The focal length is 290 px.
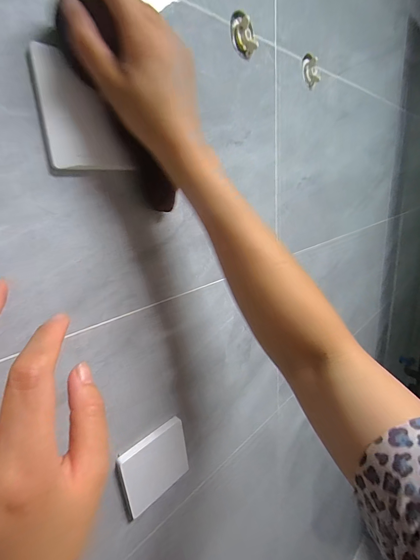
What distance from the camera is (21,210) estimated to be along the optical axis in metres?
0.225

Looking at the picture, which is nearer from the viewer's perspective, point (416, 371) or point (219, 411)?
point (219, 411)

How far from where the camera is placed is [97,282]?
27.6 cm

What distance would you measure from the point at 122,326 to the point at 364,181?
69.5 centimetres

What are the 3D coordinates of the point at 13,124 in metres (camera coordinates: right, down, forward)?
(-0.143, -0.113, 0.211)

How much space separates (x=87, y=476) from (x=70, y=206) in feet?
0.655

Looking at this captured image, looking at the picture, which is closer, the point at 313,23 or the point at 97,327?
the point at 97,327

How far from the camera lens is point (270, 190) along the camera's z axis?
444 mm

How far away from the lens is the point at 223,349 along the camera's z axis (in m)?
0.425

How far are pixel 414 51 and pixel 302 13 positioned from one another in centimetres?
120.3

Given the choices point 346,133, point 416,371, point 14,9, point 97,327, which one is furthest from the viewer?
point 416,371

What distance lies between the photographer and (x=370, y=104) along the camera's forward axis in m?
0.640

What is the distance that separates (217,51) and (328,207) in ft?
1.213

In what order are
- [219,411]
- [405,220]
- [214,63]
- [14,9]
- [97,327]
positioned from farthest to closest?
[405,220] → [219,411] → [214,63] → [97,327] → [14,9]

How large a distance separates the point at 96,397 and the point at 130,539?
1.018ft

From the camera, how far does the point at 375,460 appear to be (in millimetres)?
190

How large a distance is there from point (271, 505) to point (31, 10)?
835 mm

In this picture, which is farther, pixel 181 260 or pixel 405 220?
pixel 405 220

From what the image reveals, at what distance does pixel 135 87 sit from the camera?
0.665ft

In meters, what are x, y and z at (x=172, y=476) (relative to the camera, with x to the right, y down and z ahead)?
(-0.048, 0.252, 0.372)

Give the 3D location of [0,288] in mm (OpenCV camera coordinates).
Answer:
(-110, 5, 152)

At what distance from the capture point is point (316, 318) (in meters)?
0.253

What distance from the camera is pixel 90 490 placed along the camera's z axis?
5.73 inches
